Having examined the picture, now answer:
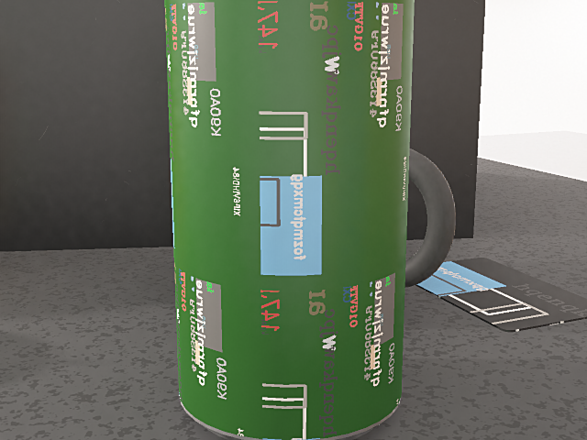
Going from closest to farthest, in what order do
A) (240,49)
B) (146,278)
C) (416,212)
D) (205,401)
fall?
1. (240,49)
2. (205,401)
3. (146,278)
4. (416,212)

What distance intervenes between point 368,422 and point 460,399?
0.041 meters

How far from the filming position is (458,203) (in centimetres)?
42.4

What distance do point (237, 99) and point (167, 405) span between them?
10.0cm

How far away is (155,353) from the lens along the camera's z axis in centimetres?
27.5

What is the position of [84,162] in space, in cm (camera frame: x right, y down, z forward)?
(-10.5, -2.9, 39.8)

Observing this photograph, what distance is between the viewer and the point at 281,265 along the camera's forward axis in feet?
0.638

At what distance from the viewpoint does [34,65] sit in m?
0.385

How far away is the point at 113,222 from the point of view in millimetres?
406

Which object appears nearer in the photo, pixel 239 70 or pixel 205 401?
pixel 239 70

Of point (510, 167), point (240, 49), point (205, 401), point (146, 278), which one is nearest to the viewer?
point (240, 49)

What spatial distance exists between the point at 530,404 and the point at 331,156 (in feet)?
0.343

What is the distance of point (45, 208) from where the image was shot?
0.401m

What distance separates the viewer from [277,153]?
188 mm

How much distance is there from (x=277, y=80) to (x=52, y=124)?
0.238m

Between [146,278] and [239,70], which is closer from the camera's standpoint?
[239,70]

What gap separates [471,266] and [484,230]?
0.077m

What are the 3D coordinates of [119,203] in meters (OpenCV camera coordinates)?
(-0.089, -0.009, 0.404)

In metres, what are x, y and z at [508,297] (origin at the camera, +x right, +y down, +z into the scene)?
(0.090, 0.032, 0.330)

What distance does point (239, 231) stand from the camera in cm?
19.5

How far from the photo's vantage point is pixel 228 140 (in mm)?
191

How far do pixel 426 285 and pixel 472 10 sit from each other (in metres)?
0.150
